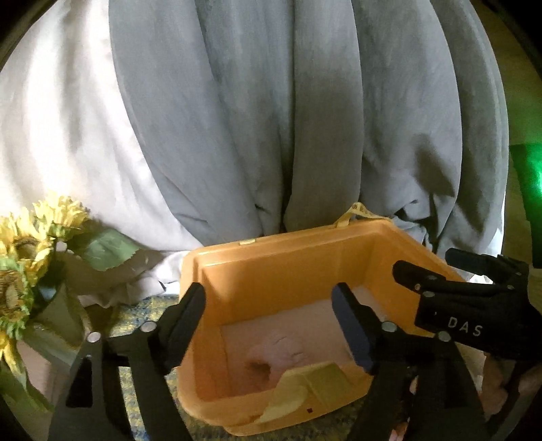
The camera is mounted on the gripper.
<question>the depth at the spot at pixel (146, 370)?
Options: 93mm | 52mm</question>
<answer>52mm</answer>
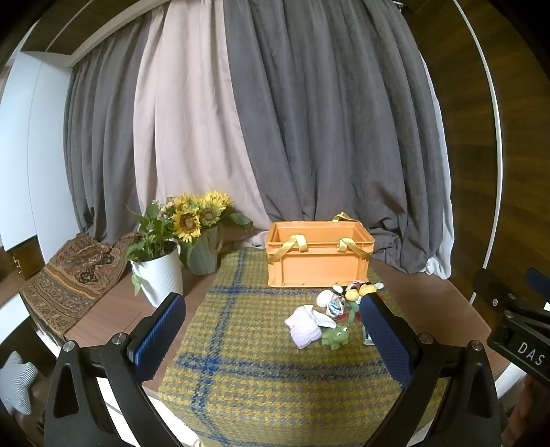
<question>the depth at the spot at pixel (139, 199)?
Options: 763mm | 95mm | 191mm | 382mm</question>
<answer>763mm</answer>
